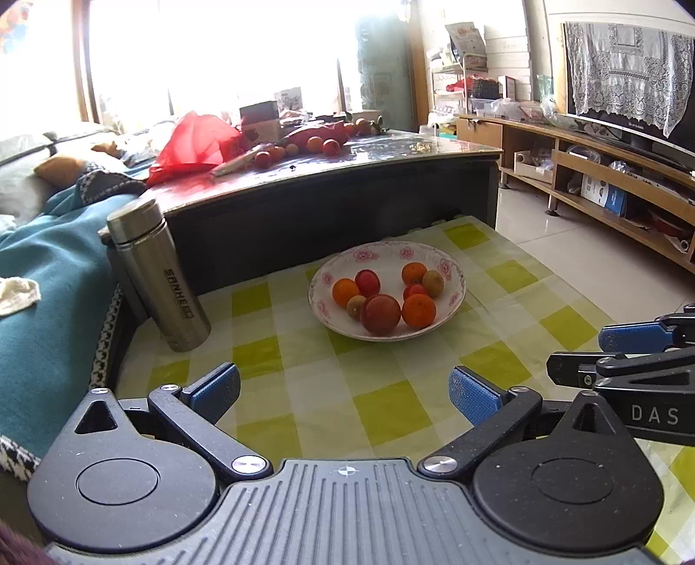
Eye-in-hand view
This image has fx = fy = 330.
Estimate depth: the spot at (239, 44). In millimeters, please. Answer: 1976 millimeters
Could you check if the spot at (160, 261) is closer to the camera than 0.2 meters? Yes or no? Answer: no
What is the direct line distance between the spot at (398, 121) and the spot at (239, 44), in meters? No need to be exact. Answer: 1.60 meters
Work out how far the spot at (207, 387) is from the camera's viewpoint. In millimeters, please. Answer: 110 millimeters
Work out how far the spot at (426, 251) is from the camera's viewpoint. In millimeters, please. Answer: 413 millimeters
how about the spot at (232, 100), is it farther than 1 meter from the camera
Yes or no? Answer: yes
